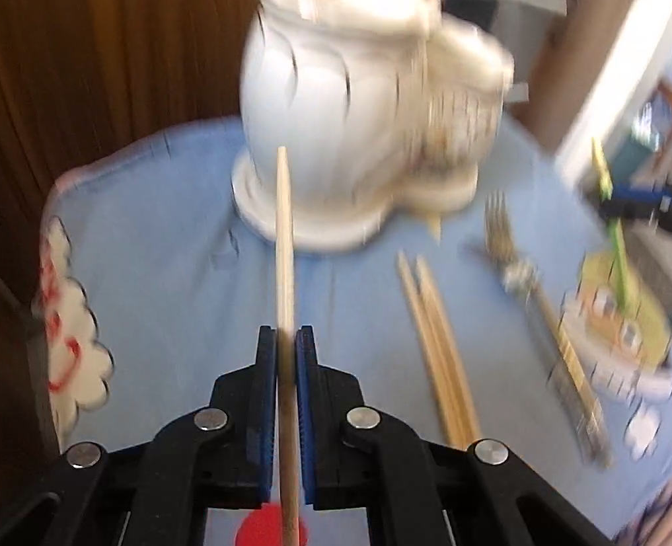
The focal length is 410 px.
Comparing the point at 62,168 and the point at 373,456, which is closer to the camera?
the point at 373,456

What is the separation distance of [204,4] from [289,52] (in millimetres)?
295

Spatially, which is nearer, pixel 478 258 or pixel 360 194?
pixel 360 194

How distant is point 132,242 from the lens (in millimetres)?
217

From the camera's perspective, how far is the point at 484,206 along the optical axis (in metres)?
0.31

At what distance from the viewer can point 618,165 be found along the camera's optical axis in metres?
1.24

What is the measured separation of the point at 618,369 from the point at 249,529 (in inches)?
10.72

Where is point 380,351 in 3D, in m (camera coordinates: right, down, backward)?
(0.025, 0.044, -0.224)

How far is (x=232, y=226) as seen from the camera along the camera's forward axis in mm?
246

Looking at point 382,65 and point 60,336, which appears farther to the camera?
point 60,336

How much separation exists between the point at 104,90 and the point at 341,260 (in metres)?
0.34

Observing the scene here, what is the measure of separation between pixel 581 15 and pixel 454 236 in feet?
2.66

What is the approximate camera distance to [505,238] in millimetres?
295

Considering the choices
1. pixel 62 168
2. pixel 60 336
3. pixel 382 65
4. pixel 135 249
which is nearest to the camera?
pixel 382 65

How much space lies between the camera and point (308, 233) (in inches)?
9.22

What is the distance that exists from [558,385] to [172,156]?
1.008 ft

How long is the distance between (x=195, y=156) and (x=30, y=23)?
244mm

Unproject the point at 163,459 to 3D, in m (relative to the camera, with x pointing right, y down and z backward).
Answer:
(-0.031, 0.035, -0.065)

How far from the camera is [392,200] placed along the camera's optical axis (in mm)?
264

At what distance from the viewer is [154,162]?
256 millimetres

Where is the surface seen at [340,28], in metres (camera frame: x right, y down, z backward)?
(0.004, -0.092, -0.134)

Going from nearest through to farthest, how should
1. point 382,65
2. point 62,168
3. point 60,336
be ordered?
point 382,65, point 60,336, point 62,168

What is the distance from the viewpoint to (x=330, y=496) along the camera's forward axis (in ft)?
0.23
